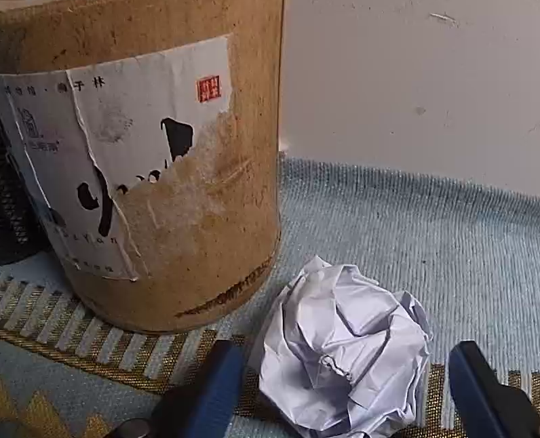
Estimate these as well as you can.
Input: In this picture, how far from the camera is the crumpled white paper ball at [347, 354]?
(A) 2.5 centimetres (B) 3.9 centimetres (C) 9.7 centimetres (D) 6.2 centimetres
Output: (C) 9.7 centimetres
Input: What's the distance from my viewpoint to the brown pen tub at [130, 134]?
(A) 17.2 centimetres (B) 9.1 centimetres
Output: (B) 9.1 centimetres
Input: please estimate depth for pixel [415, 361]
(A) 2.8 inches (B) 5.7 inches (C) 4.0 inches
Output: (C) 4.0 inches
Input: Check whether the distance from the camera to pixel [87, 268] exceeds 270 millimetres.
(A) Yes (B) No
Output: (B) No
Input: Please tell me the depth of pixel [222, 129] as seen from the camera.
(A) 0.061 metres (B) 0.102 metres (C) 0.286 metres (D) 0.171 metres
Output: (B) 0.102 metres
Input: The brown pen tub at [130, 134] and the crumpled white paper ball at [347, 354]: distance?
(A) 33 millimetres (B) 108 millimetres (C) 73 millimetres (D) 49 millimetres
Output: (C) 73 millimetres
